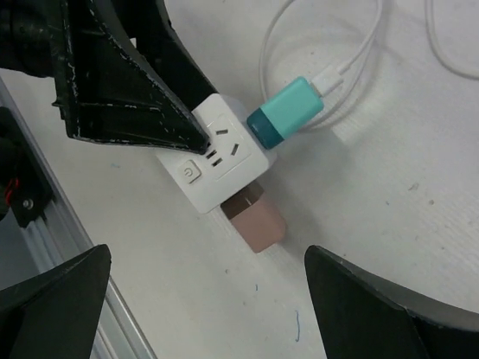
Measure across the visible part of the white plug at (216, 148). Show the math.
Real span ~ 5.8 cm
Opposite edges: (174, 180), (247, 126)
Span in the image = sqrt((247 - 174)**2 + (180 - 126)**2) = 91 px
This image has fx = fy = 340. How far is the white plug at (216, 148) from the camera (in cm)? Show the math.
Depth = focal length * real span / span in the image = 340 * 5.8 / 91 = 21.7 cm
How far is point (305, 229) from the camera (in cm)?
27.2
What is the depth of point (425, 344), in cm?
6.6
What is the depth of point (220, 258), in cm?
30.8
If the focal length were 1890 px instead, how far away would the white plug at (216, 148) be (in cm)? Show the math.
Depth = focal length * real span / span in the image = 1890 * 5.8 / 91 = 120.5 cm
